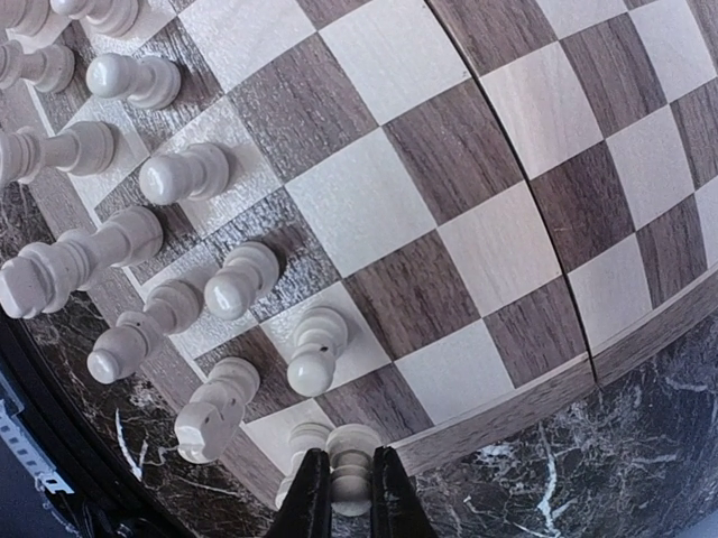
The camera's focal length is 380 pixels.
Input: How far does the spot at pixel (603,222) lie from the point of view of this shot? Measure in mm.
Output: 96 mm
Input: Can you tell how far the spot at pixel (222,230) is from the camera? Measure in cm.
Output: 10.6 cm
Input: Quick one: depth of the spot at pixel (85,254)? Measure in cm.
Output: 7.7 cm
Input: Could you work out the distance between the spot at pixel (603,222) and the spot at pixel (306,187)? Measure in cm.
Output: 8.6 cm
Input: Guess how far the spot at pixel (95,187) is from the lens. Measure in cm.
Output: 10.5 cm
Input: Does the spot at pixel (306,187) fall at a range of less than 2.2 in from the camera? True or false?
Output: false
